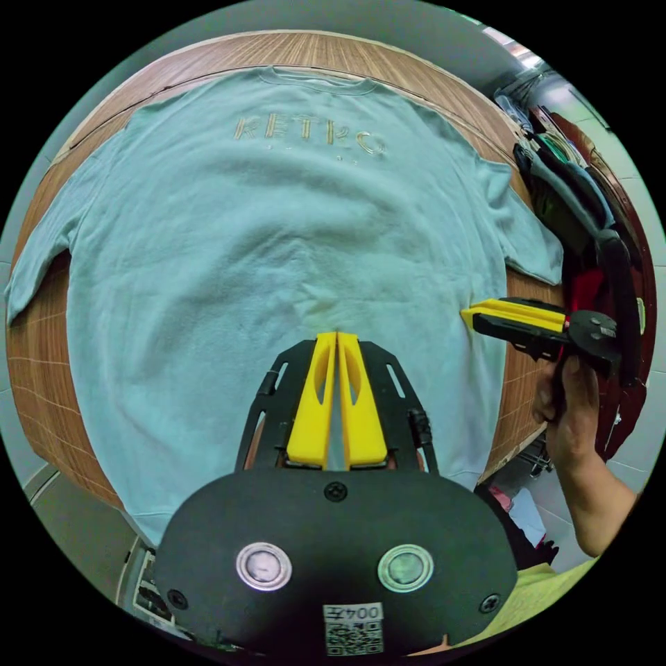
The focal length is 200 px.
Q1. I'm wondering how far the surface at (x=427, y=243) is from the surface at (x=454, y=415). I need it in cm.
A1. 20.9

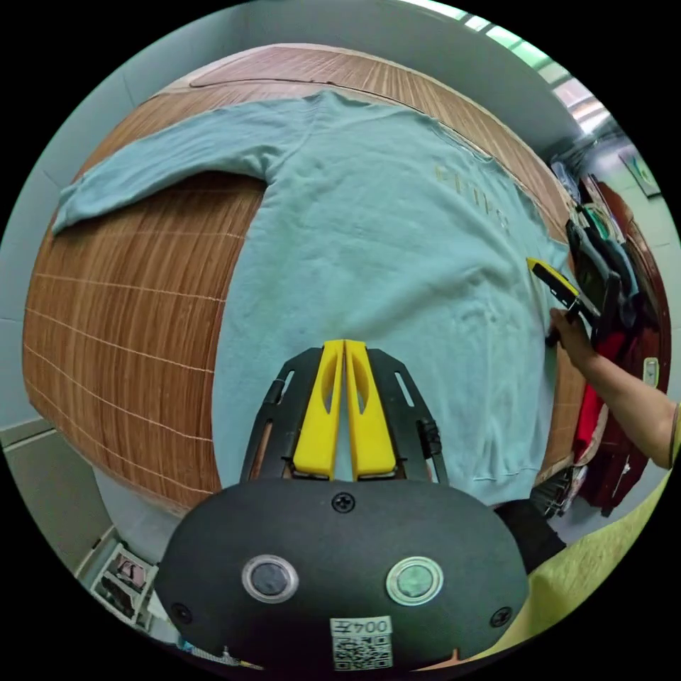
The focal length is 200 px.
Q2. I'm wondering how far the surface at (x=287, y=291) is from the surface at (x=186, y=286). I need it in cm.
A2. 11.2

